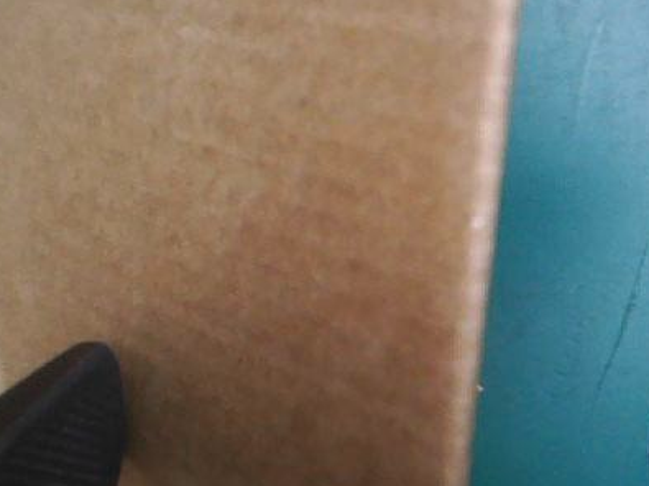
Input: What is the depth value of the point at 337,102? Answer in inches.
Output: 3.5
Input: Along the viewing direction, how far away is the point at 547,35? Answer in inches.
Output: 7.0
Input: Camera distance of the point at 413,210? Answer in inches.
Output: 3.3
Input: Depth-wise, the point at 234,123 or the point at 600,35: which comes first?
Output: point at 234,123
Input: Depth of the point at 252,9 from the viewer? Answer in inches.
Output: 3.8
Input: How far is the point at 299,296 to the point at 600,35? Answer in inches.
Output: 4.5
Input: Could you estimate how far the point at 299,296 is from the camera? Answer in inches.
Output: 3.9
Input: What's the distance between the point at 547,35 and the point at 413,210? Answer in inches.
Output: 4.4
